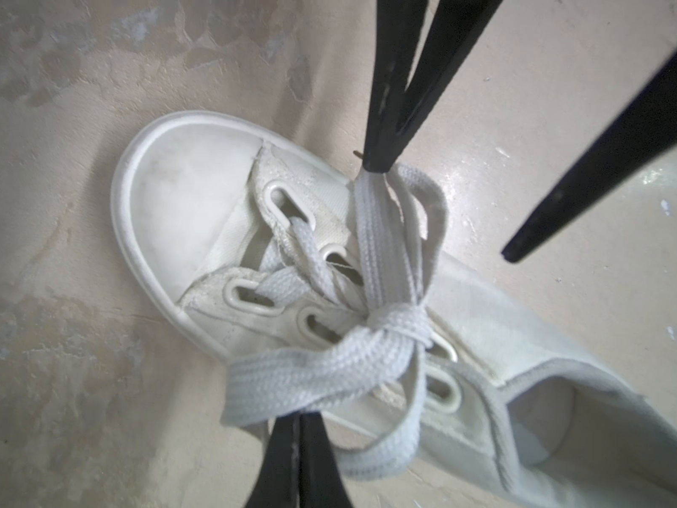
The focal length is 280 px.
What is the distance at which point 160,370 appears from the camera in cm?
13.9

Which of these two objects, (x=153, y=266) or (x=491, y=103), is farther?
(x=491, y=103)

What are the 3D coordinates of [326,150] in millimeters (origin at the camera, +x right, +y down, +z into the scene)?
(-8, -56, 163)

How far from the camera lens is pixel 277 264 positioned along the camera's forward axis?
108 millimetres

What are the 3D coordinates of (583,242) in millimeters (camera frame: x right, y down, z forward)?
(158, -7, 210)

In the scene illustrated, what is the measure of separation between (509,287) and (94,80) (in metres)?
0.263

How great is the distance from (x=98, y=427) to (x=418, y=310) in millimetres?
166

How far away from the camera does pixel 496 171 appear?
0.634 ft

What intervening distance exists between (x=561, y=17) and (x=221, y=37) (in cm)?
22.2

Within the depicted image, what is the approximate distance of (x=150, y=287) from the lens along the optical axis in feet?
0.332

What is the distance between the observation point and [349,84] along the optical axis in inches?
6.57

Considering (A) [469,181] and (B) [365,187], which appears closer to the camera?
(B) [365,187]

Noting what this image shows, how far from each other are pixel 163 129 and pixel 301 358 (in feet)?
0.300

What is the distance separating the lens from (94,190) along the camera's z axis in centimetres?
13.0

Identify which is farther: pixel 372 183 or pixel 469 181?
pixel 469 181

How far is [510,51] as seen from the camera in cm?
19.6

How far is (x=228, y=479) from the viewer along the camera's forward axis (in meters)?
0.149

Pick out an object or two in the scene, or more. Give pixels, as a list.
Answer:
- laces (349, 365)
